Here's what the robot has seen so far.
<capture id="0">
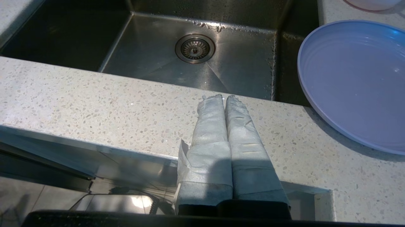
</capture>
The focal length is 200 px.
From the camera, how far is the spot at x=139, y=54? 23.9in from the camera.
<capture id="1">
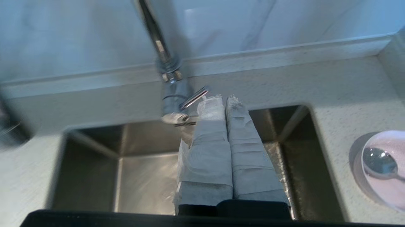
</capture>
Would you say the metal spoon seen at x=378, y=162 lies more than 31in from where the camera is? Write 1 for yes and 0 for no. 0
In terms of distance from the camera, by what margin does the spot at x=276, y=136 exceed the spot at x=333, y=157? Estimated 7.9in.
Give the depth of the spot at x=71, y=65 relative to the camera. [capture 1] Looks like 15.9in.
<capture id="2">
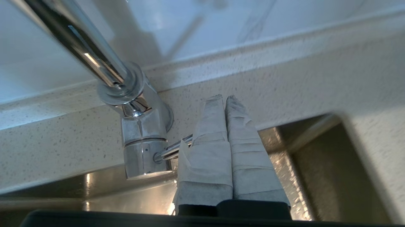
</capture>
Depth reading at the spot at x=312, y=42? About 11.2in.
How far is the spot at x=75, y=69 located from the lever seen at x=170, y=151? Somewhere around 5.8in.
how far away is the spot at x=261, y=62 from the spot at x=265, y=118 They're about 3.2in apart.
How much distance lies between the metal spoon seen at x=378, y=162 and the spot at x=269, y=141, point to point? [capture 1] About 11.1in, straight-line.
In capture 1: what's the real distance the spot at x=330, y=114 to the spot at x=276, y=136 They're about 7.3in apart.
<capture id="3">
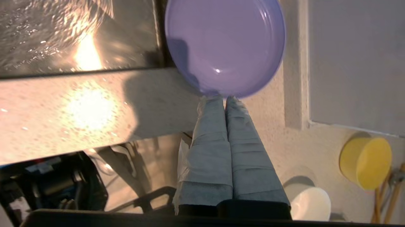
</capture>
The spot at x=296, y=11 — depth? 13.0in from the camera.
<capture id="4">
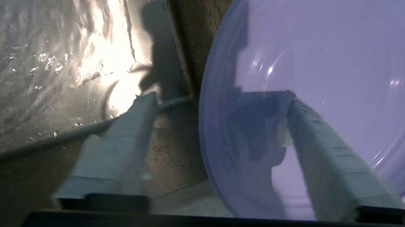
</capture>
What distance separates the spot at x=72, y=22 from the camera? I'd say 11.8in.
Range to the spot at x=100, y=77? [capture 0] The camera is 11.3in from the spot at x=100, y=77.
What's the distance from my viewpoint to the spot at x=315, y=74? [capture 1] Roughly 16.7in from the viewpoint.
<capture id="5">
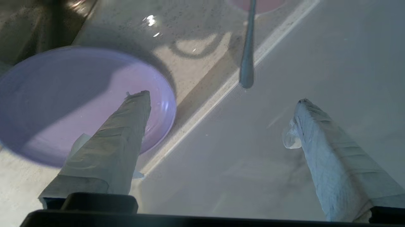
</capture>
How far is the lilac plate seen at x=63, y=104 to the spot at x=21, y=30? Straight line: 3.6in.
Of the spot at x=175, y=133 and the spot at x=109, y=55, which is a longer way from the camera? The spot at x=175, y=133, it's more distant.
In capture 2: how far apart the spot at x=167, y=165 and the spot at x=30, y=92 Somewhere around 7.7in.
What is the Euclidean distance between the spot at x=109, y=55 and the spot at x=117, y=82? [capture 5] About 1.7in, straight-line.
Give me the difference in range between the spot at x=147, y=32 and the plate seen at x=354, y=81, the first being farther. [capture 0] Roughly 14.6in farther from the camera.
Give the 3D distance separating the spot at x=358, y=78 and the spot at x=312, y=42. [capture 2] It's about 3.5in.
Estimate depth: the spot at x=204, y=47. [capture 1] Somewhere near 15.2in.
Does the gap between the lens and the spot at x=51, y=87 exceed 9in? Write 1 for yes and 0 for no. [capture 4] 1
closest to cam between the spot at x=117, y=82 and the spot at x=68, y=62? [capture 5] That's the spot at x=68, y=62.
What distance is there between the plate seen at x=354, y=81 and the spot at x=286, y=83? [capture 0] Looks like 7.4in.
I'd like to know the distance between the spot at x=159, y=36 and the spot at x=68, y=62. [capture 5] Somewhere around 4.2in.
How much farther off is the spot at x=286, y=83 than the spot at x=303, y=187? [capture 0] 9.3in.
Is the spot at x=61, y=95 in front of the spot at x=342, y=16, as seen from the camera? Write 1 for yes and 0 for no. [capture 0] 1
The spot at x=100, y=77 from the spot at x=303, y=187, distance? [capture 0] 11.6in or so.
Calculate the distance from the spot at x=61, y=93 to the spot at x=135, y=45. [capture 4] About 5.6in, straight-line.
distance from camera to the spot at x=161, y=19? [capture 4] Its depth is about 12.8in.
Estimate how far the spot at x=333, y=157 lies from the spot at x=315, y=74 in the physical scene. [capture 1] Roughly 6.8in.
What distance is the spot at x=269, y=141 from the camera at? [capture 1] I'd say 23.5in.
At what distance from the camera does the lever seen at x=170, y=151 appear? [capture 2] 7.8in, roughly.
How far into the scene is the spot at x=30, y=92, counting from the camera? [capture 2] 9.7in, roughly.
